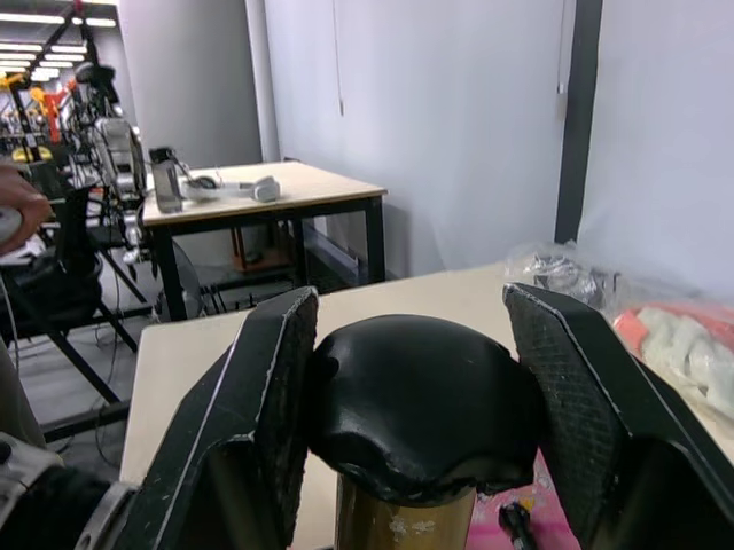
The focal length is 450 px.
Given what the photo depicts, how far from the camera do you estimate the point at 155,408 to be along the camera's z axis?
53.6cm

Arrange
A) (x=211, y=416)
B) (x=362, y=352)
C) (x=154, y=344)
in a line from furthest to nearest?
1. (x=154, y=344)
2. (x=362, y=352)
3. (x=211, y=416)

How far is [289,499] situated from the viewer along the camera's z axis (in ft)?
0.23

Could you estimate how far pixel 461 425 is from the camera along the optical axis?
68 millimetres

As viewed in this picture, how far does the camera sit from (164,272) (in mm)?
1321

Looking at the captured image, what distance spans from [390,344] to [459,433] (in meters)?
0.02

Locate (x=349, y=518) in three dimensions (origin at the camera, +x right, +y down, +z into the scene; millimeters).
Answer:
(-3, 45, 81)

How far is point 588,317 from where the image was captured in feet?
0.24

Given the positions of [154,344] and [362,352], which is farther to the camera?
[154,344]

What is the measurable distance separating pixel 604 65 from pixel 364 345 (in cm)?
101.9

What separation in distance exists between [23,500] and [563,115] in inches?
43.07

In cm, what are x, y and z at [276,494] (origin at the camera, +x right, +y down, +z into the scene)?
(-1.3, 3.2, 6.4)

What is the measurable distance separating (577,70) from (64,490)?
1.08 metres

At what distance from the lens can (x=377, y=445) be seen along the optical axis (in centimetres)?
6.7

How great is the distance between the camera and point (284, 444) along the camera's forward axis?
0.224 ft

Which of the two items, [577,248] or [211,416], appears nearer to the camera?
[211,416]

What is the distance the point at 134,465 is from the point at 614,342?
49.6cm

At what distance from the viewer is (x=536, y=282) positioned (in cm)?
76.3

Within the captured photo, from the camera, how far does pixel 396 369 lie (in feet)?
0.25

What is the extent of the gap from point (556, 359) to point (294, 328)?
0.04m

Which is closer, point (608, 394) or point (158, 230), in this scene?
point (608, 394)

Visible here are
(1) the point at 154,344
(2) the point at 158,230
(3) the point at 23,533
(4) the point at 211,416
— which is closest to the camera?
(4) the point at 211,416

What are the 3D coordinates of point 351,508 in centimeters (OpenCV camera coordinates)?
(-0.3, 4.2, 7.9)
